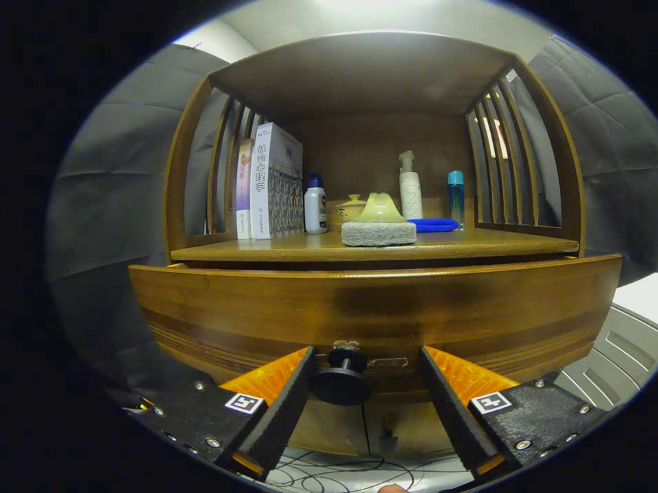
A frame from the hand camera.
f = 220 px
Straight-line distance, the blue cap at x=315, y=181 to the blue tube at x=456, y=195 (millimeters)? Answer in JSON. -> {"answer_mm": 294}
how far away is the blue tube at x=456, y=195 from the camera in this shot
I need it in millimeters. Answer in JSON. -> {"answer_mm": 403}
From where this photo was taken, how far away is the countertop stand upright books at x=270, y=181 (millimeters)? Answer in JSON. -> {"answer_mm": 381}
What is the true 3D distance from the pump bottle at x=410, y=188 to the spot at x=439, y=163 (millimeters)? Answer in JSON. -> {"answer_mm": 157}
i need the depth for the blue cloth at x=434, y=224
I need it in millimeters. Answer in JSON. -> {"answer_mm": 358}
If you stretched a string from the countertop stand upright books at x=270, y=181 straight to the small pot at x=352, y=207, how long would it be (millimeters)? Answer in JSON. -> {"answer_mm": 166}
